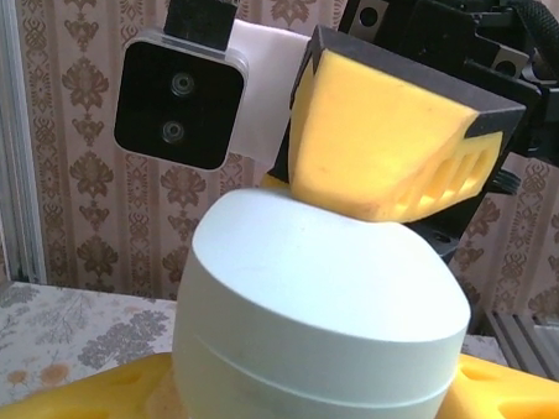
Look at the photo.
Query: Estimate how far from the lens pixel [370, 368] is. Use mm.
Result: 60 mm
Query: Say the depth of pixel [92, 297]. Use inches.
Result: 28 in
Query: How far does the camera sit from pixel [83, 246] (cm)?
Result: 78 cm
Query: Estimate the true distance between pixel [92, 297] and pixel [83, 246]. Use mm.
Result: 108 mm
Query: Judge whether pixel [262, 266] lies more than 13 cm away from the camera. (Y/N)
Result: N
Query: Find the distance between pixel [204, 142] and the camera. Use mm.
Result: 174 mm
